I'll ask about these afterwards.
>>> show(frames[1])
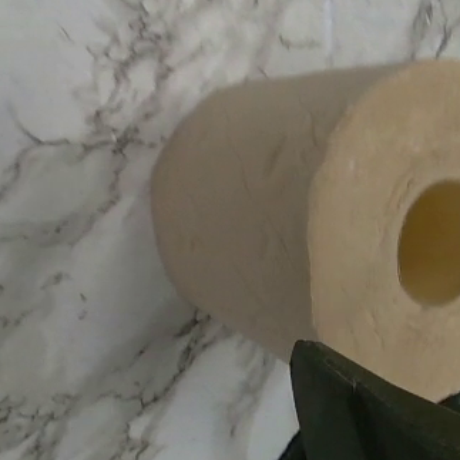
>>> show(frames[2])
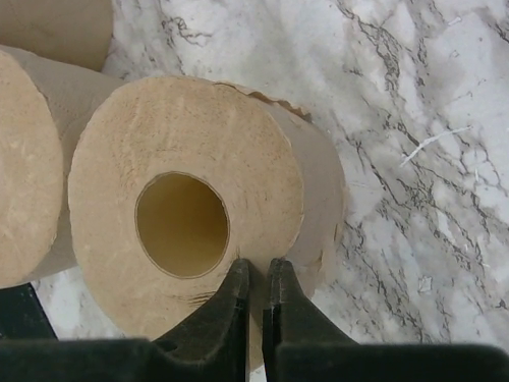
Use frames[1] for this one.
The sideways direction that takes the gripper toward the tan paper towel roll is right.
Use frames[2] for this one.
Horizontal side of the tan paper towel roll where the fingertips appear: right
